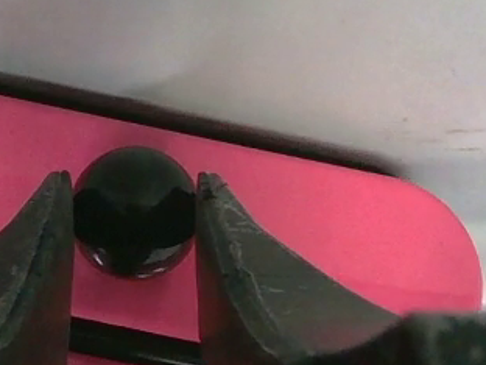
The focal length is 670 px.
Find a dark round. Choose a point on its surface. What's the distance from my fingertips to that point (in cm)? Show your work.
Where the fingertips would meet: pixel (136, 181), depth ~ 14.9 cm
Dark round: pixel (133, 187), depth ~ 15.3 cm
Ahead = object depth - fingertip depth = 15.3 - 14.9 = 0.4 cm
Right of the fingertips ~ -0.1 cm
Down from the fingertips ~ 0.2 cm
Straight-line distance = sqrt(ahead**2 + right**2 + down**2) = sqrt(0.4**2 + (-0.1)**2 + 0.2**2) = 0.5 cm
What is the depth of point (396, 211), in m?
0.181
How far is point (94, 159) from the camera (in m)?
0.177
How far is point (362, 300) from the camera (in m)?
0.077
